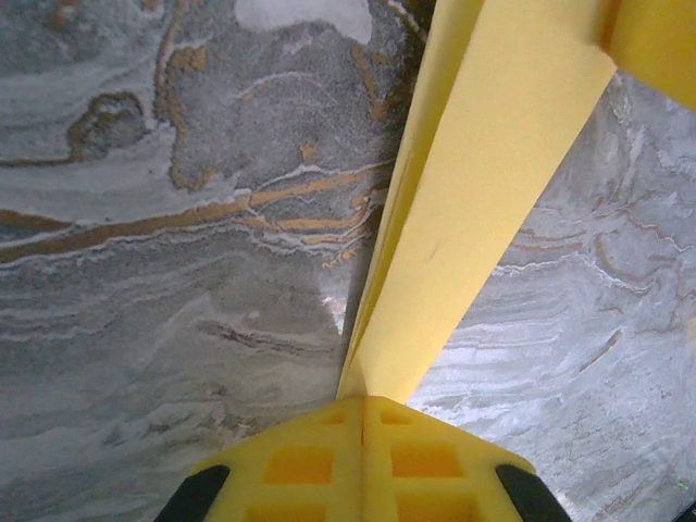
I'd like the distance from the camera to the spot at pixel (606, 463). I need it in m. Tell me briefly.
Looking through the camera, the spot at pixel (606, 463) is about 0.19 m away.
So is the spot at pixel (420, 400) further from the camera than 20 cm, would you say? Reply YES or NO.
NO
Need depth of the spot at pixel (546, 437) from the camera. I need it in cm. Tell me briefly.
The spot at pixel (546, 437) lies at roughly 15 cm from the camera.
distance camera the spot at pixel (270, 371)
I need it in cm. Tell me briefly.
The spot at pixel (270, 371) lies at roughly 8 cm from the camera.
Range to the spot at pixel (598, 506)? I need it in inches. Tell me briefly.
The camera sees the spot at pixel (598, 506) at a depth of 8 in.
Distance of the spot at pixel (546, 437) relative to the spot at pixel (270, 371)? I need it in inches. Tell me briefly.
Straight-line distance, the spot at pixel (270, 371) to the spot at pixel (546, 437): 5 in.
